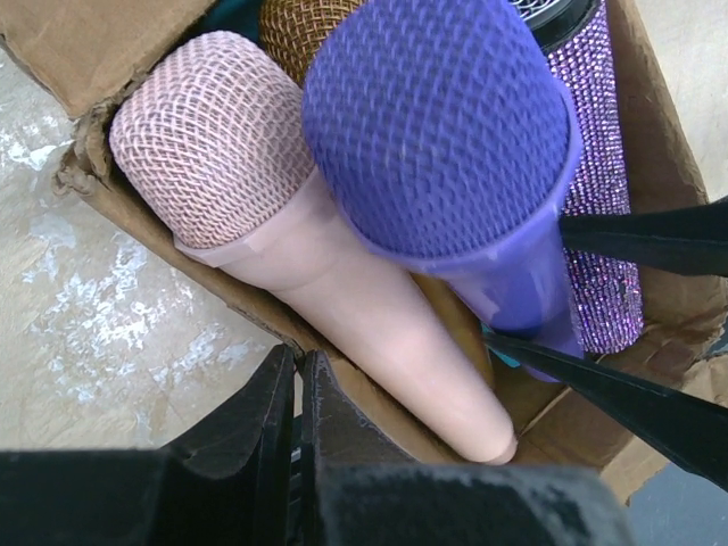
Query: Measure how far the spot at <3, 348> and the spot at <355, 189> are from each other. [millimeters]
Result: 225 millimeters
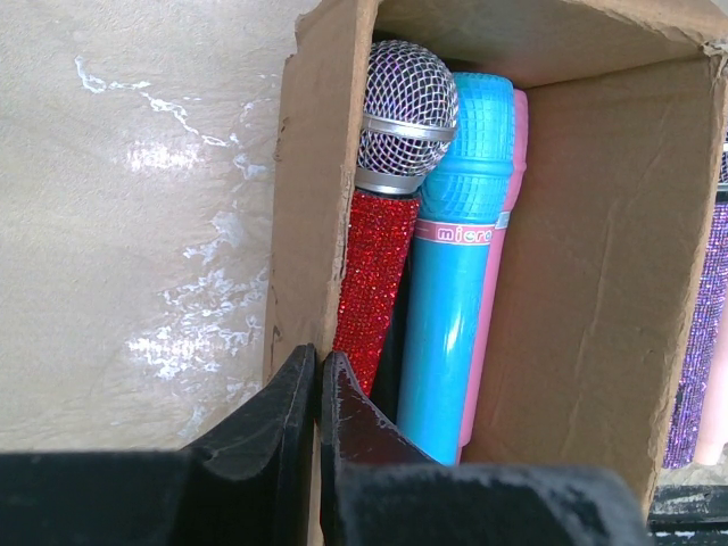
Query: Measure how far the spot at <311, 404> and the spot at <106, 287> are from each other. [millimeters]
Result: 210 millimeters
